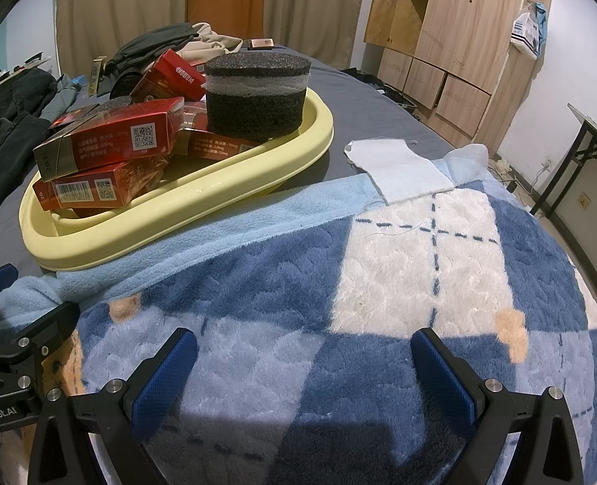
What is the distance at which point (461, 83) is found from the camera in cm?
115.5

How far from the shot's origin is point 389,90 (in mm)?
1536

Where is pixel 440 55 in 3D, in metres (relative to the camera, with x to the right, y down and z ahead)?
(0.900, -1.219, 1.170)

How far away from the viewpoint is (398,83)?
62.60 inches

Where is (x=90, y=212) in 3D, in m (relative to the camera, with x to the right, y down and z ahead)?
(-0.147, -0.023, 0.141)

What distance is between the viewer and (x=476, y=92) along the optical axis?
1.096 m

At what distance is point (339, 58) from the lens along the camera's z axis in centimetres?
161.6

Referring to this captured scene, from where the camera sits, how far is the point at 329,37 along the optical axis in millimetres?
1434

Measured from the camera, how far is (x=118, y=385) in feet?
0.200

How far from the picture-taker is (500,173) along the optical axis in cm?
126.6

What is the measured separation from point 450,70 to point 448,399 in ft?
5.982

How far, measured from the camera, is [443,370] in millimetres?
80

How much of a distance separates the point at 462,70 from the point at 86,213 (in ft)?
5.951

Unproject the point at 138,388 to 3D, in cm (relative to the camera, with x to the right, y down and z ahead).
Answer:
(-5.1, 4.5, 6.1)
